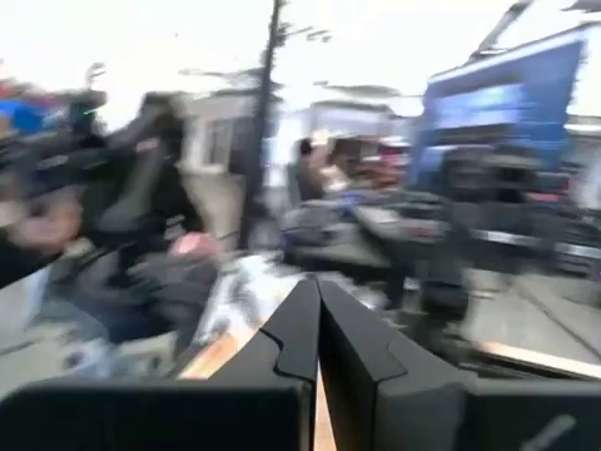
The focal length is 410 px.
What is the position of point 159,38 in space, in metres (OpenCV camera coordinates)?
(-1.021, -1.354, 2.870)

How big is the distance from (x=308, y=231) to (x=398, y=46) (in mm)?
3193

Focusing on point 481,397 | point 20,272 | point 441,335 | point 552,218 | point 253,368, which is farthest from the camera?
point 441,335

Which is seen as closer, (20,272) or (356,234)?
(20,272)

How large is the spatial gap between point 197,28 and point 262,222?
2.75m

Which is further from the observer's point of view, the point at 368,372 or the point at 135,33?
the point at 135,33

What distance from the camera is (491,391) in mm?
35

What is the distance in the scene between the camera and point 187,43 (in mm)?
2956

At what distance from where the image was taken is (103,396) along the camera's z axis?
1.33 inches

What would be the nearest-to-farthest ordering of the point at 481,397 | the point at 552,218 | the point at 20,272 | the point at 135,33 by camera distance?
the point at 481,397 → the point at 552,218 → the point at 20,272 → the point at 135,33

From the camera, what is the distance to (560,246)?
426 millimetres

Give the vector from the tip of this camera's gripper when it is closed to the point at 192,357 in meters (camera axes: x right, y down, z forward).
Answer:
(-0.166, 0.177, 0.482)

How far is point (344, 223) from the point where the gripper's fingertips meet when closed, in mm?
1379

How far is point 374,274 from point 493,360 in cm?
42.8

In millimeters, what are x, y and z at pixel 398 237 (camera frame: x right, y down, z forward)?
(279, 34, 1180)

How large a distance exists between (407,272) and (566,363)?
1.353ft

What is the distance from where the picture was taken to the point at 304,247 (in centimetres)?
117.5

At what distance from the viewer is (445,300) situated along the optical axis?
70.2 centimetres

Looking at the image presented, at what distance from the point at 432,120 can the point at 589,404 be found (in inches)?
63.61

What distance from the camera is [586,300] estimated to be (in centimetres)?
462.5

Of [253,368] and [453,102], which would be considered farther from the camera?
[453,102]

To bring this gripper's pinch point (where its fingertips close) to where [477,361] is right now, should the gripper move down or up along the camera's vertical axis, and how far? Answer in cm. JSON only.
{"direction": "down", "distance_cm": 22.1}

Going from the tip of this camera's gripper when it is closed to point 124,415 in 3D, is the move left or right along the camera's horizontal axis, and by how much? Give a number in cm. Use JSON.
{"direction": "left", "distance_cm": 2.0}

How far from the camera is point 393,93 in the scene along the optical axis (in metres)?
3.97

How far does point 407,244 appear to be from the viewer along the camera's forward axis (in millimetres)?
1138

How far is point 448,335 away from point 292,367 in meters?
0.74

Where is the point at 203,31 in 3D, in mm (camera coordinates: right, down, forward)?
(-727, -1442, 2979)
